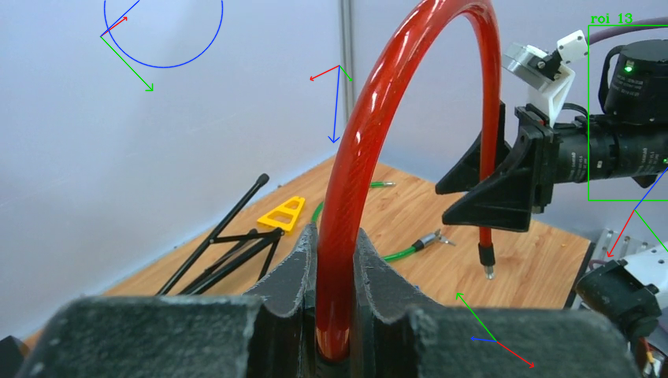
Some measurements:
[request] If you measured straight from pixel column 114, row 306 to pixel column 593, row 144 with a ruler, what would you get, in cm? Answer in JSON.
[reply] {"value_cm": 36.7}
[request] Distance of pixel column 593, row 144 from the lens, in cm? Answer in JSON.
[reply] {"value_cm": 30.0}
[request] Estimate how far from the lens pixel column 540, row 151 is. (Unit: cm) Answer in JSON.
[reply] {"value_cm": 28.4}
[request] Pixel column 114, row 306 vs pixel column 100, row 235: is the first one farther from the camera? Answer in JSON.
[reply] {"value": false}
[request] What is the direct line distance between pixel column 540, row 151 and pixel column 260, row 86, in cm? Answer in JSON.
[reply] {"value_cm": 68.3}
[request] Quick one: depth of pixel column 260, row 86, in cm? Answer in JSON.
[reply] {"value_cm": 81.9}
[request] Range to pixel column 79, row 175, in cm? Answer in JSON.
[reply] {"value_cm": 60.3}
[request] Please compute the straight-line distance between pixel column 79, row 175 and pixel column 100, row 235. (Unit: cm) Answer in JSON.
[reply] {"value_cm": 13.0}
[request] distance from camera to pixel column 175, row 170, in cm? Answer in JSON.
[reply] {"value_cm": 73.6}
